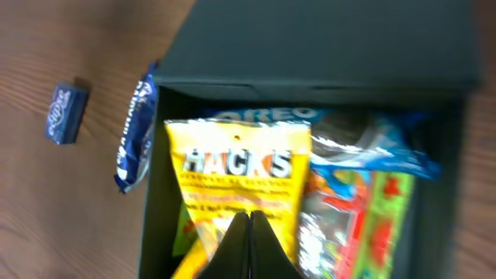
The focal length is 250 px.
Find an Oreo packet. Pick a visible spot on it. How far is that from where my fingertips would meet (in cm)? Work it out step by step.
Where the fingertips would meet: pixel (245, 230), depth: about 9.5 cm
Oreo packet: pixel (133, 153), depth: about 26.9 cm
Forward = object depth - fingertip depth = 26.9 - 9.5 = 17.4 cm
Right of the fingertips: about -12.0 cm
Down from the fingertips: about -1.8 cm
Distance = sqrt(forward^2 + right^2 + down^2) = sqrt(17.4^2 + (-12.0)^2 + (-1.8)^2) = 21.2 cm
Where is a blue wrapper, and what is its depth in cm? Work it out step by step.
Pixel: (70, 99)
Edges: (56, 143), (73, 86)
Apparent size = sqrt((73 - 56)^2 + (143 - 86)^2) = 59 px
Actual size: about 7.8 cm
Distance = focal length * actual size / apparent size = 250 * 7.8 / 59 = 33.1 cm
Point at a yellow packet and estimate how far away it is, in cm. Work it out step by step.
Pixel: (240, 160)
Edges: (180, 187), (302, 193)
Apparent size = sqrt((302 - 180)^2 + (193 - 187)^2) = 122 px
Actual size: about 9.3 cm
Distance = focal length * actual size / apparent size = 250 * 9.3 / 122 = 19.1 cm
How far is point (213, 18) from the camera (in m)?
0.194
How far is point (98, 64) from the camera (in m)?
0.334
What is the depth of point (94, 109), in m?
0.333
